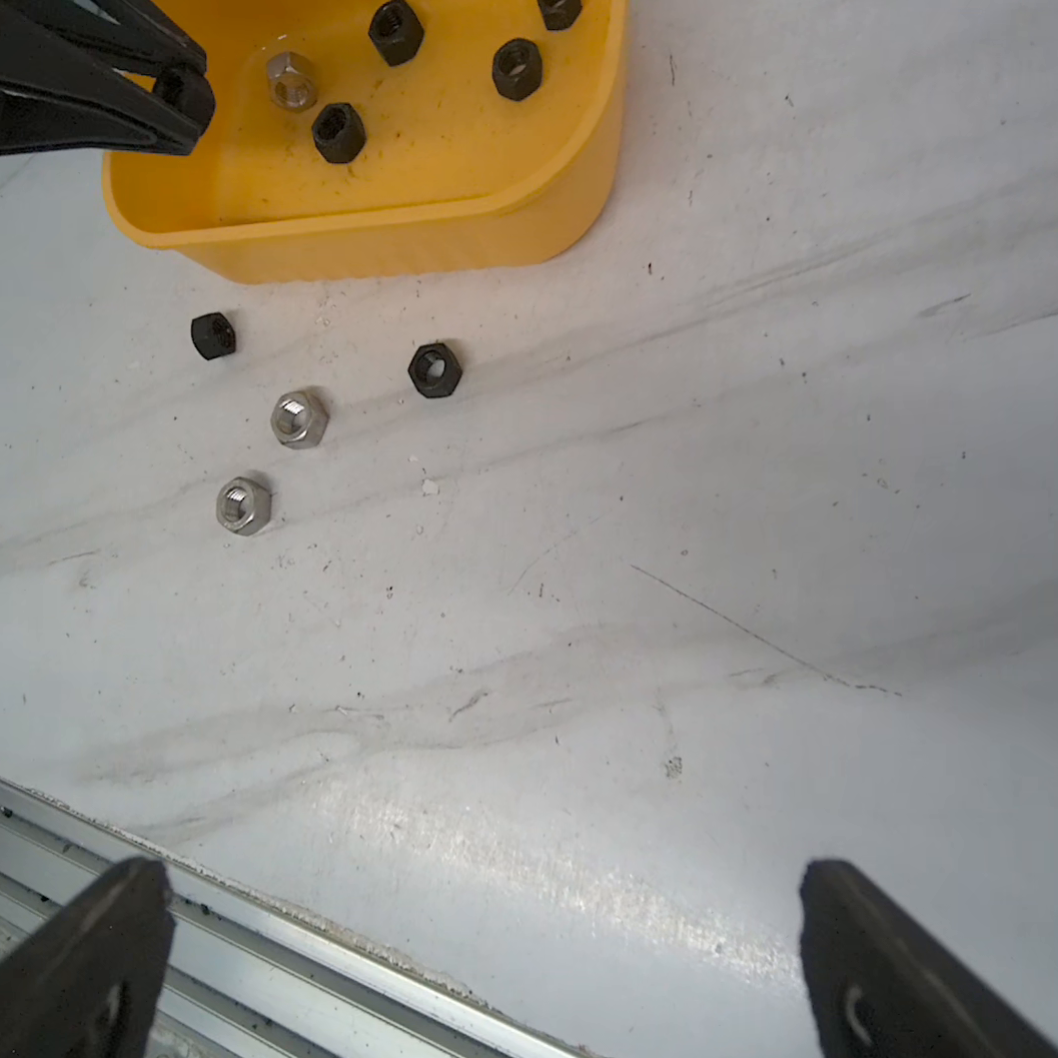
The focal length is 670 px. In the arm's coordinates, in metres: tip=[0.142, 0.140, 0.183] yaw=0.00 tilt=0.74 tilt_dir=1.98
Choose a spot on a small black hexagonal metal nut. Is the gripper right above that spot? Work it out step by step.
Small black hexagonal metal nut: pixel (339, 134)
Going straight down, the gripper lands at: (644, 752)
Gap right in the picture ≈ -0.134 m
Gap up in the picture ≈ 0.267 m
Picture right, in the arm's axes = (cos(yaw), sin(yaw)) = (cos(0.00), sin(0.00)) = (1.000, 0.000)
Picture up, in the arm's axes = (-sin(yaw), cos(yaw)) = (0.000, 1.000)
Move = gap right × picture right + gap up × picture up = -0.134 × (1.000, 0.000) + 0.267 × (0.000, 1.000) = (-0.134, 0.267) m
New position = tip + move = (0.142, 0.140) + (-0.134, 0.267) = (0.008, 0.407) m
Distance to move = √((-0.134)² + 0.267²) = 0.299 m
Lined up (within 0.02 m)? 0.299 ≥ 0.02, so no
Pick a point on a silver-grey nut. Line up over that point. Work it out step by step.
Silver-grey nut: pixel (245, 497)
Going straight down, the gripper lands at: (644, 752)
Gap right in the picture ≈ -0.189 m
Gap up in the picture ≈ 0.104 m
Picture right, in the arm's axes = (cos(yaw), sin(yaw)) = (cos(0.00), sin(0.00)) = (1.000, 0.000)
Picture up, in the arm's axes = (-sin(yaw), cos(yaw)) = (0.000, 1.000)
Move = gap right × picture right + gap up × picture up = -0.189 × (1.000, 0.000) + 0.104 × (0.000, 1.000) = (-0.189, 0.104) m
New position = tip + move = (0.142, 0.140) + (-0.189, 0.104) = (-0.047, 0.244) m
Distance to move = √((-0.189)² + 0.104²) = 0.216 m
Lined up to begin with (within 0.02 m)? 0.216 ≥ 0.02, so no
